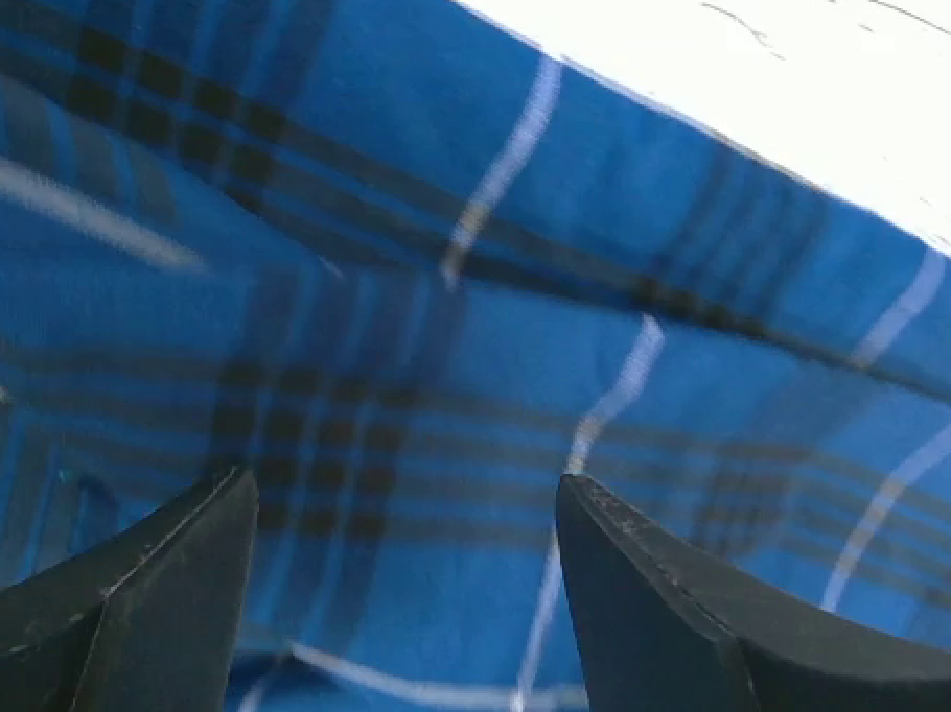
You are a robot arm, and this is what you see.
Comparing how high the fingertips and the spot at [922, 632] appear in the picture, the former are higher.
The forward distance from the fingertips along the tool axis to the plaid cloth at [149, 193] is 5 cm.
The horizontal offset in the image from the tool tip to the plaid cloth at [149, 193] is 5 cm left.
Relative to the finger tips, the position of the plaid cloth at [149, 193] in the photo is higher.
